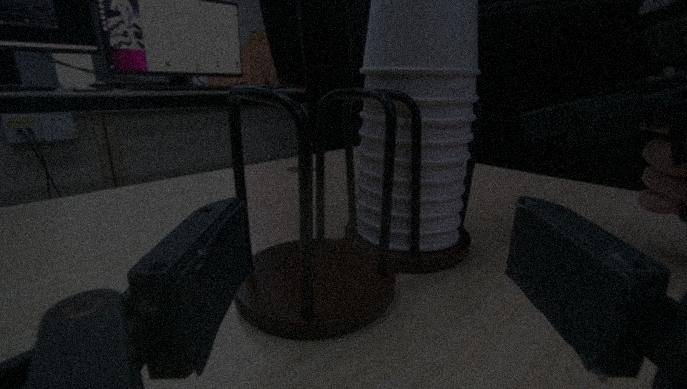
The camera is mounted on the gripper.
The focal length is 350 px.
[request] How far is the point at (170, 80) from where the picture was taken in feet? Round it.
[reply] 5
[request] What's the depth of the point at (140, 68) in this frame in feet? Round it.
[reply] 5
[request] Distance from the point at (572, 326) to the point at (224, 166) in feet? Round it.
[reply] 5
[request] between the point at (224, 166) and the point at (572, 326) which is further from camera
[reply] point at (224, 166)
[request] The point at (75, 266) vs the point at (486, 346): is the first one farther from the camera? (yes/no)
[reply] yes
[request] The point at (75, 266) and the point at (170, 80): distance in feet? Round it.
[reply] 5
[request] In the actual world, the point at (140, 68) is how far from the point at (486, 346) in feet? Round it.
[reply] 6
